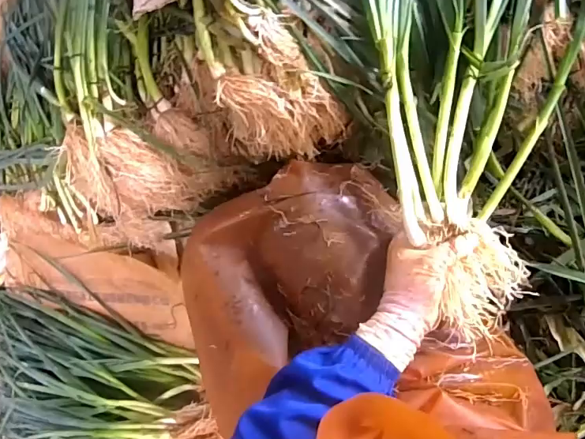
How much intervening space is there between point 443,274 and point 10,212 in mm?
931

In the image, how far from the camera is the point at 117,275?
97.6 cm

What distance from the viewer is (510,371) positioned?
0.482 metres

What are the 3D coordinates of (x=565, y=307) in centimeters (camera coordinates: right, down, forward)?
(39.4, 12.7, 61.5)

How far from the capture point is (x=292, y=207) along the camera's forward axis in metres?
0.521

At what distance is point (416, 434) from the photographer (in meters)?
0.333

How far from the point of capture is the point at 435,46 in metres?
0.512

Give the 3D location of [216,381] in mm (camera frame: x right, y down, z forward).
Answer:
(-98, 197, 574)

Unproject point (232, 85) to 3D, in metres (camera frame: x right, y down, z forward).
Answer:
(-0.068, -0.143, 0.505)

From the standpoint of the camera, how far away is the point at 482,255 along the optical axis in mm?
453

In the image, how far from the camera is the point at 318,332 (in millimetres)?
546

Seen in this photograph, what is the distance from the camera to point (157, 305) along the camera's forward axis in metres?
0.945

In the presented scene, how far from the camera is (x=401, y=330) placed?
0.436 m
